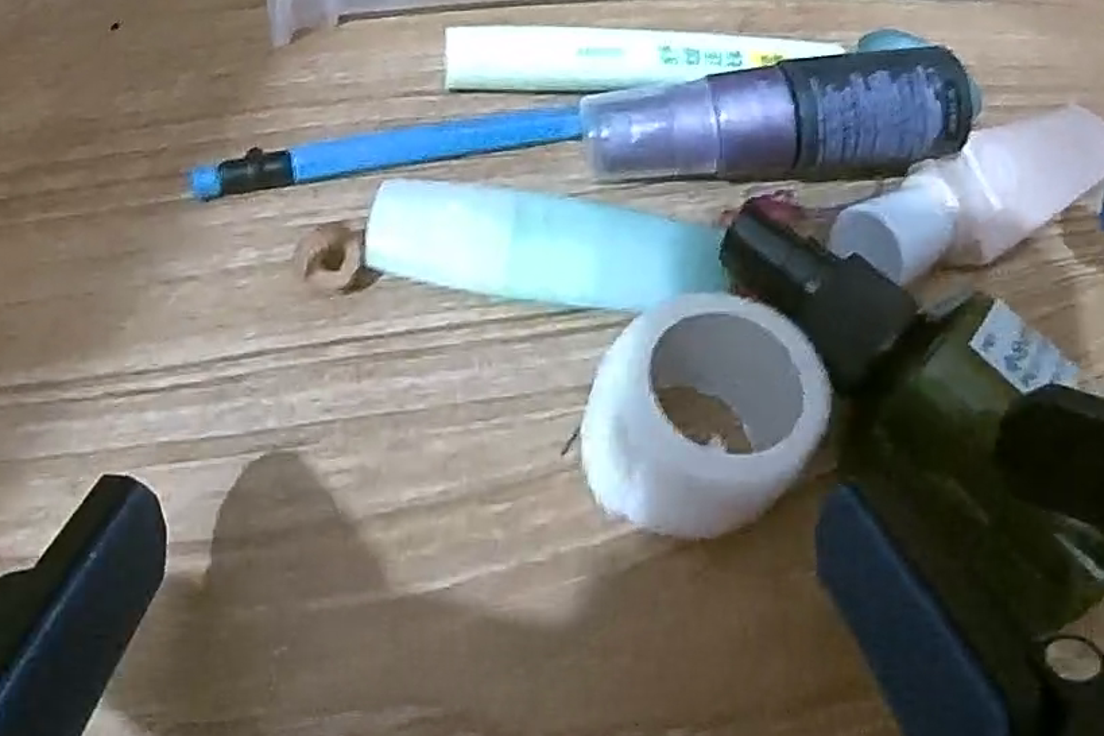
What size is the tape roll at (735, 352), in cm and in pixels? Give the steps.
Physical span ≈ 4.1 cm
Opposite edges: (659, 533), (752, 300)
Apparent span = √((752 - 659)² + (533 - 300)²) = 251 px
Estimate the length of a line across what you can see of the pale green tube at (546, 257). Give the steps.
Physical span ≈ 2.1 cm
Opposite edges: (540, 302), (556, 196)
Apparent span = √((556 - 540)² + (302 - 196)²) = 107 px
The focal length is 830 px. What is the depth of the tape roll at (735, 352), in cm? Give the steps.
Depth = focal length · physical span / apparent span = 830 · 4.1 / 251 = 13.6 cm
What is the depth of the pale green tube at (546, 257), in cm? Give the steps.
Depth = focal length · physical span / apparent span = 830 · 2.1 / 107 = 16.3 cm
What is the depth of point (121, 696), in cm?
10.9
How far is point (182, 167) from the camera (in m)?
0.180
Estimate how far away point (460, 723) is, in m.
0.113
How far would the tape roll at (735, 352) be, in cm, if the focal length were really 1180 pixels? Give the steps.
Depth = focal length · physical span / apparent span = 1180 · 4.1 / 251 = 19.3 cm
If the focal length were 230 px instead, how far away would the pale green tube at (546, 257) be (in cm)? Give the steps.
Depth = focal length · physical span / apparent span = 230 · 2.1 / 107 = 4.5 cm
